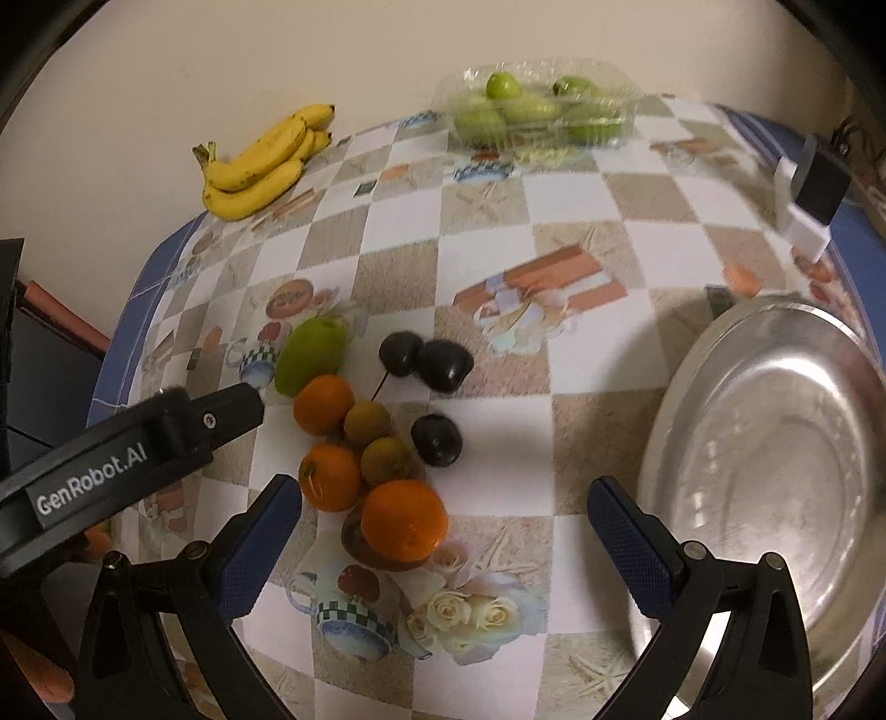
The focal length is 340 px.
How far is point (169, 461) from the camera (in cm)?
6.3
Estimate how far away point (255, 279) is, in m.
0.29
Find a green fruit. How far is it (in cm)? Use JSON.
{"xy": [315, 346], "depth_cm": 19.0}
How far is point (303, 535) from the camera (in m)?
0.18
